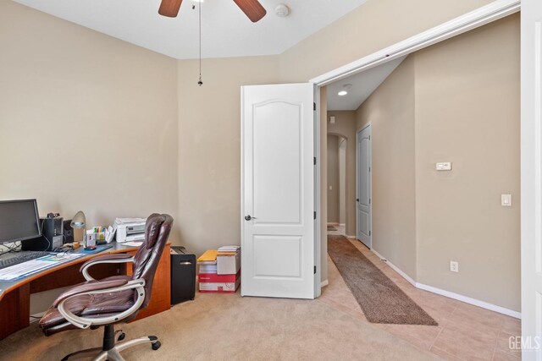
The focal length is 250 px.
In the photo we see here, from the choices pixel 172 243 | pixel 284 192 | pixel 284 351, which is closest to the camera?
pixel 284 351

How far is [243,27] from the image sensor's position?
8.95 ft

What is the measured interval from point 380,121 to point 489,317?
2951mm

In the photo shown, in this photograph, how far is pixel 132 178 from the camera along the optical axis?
299cm

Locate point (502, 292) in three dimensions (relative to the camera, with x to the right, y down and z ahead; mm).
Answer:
(2231, 1085, 2451)

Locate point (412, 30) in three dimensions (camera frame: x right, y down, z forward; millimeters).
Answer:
(1104, -1174, 1981)

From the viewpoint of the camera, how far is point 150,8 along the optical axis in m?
2.43

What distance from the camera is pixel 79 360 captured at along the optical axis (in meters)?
1.82

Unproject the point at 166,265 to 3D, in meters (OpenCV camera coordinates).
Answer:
(-1.04, 0.85, 2.53)

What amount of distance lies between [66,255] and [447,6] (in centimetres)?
340

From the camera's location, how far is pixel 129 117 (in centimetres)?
296

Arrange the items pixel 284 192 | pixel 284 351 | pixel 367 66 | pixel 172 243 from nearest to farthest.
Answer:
pixel 284 351 < pixel 367 66 < pixel 284 192 < pixel 172 243

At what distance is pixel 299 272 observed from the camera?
2758mm

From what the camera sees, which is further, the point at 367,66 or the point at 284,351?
the point at 367,66

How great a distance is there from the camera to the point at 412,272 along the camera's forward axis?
3135 millimetres

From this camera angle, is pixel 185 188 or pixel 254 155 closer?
pixel 254 155

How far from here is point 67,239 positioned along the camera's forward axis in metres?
2.35

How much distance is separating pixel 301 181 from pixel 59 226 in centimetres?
228

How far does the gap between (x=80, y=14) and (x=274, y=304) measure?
348 cm

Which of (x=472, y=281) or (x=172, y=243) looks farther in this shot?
(x=172, y=243)

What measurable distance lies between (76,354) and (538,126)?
10.3ft

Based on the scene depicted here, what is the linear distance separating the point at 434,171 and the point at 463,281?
3.99ft

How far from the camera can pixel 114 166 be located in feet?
9.40
